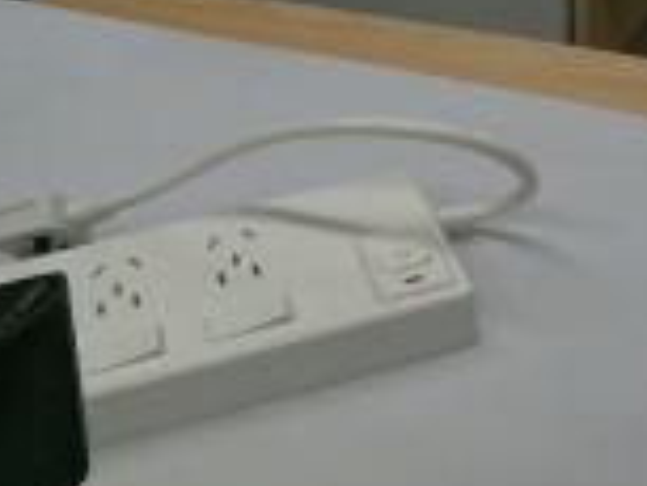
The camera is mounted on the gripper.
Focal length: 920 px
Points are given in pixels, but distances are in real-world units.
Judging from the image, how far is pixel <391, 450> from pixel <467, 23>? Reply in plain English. I get 144.0 centimeters.
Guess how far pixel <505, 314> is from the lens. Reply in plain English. That's 33.6 centimeters.
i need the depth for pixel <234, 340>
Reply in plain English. Its depth is about 31.2 centimeters.
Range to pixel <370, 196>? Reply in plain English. Its depth is about 36.5 centimeters.
